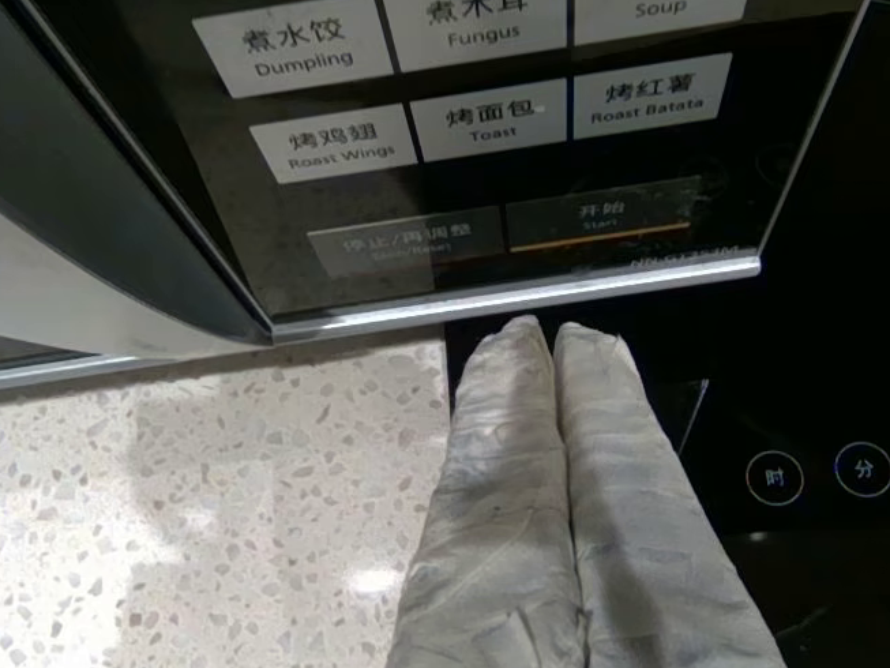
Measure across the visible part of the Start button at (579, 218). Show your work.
Physical size ≈ 3.4 cm
Endpoints: (507, 230), (699, 201)
Apparent size = √((699 − 507)² + (230 − 201)²) = 194 px
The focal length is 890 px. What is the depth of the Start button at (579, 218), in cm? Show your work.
Distance = focal length × physical size ÷ apparent size = 890 × 3.4 ÷ 194 = 15.6 cm
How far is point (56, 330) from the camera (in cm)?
13.4
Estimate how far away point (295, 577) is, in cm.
20.6
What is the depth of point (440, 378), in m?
0.22
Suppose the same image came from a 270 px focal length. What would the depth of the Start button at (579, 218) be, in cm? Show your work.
Distance = focal length × physical size ÷ apparent size = 270 × 3.4 ÷ 194 = 4.7 cm
